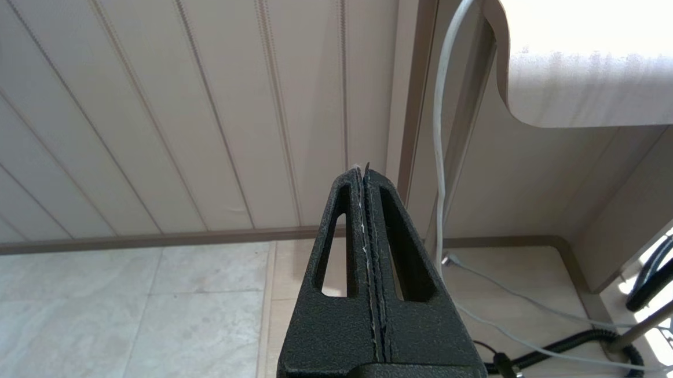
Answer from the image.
From the camera's viewpoint, the farther of the surface at (592, 11) and the surface at (218, 234) is the surface at (218, 234).
The distance between the camera and the surface at (212, 252) comes out to 108.7 centimetres.
Of the surface at (234, 119) and the surface at (643, 272), the one nearer the lens is the surface at (234, 119).
Measured from the camera, the surface at (190, 353) is 89.3 centimetres away.
Between the surface at (592, 11) and the surface at (234, 119), the distance is 66.9 centimetres.
The distance between the lens and the surface at (200, 362) is 88.0 centimetres.
